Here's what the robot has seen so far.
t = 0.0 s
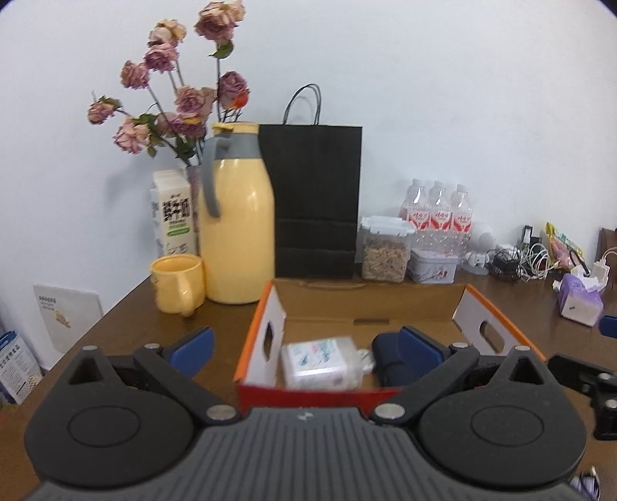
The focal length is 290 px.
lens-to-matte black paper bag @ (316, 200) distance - 59.0 centimetres
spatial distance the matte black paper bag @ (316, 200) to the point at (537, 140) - 72.8 centimetres
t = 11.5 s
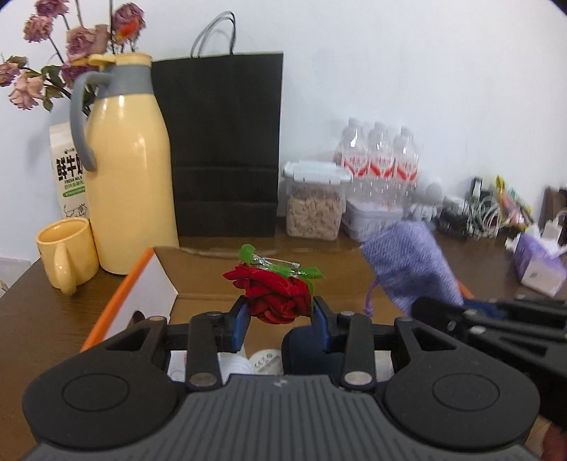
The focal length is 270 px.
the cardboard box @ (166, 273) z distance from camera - 29.0 centimetres
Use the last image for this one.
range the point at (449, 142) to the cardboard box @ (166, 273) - 69.1 centimetres
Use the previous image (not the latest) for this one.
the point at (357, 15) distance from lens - 53.4 centimetres
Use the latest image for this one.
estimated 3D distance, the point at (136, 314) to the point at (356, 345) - 20.8 centimetres
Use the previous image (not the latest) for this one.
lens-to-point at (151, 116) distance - 50.3 centimetres
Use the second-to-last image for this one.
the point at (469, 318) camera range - 40.4 centimetres
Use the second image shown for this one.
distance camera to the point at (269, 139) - 41.8 centimetres
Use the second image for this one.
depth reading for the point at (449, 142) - 55.3 centimetres
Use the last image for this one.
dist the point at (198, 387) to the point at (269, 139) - 41.3 centimetres
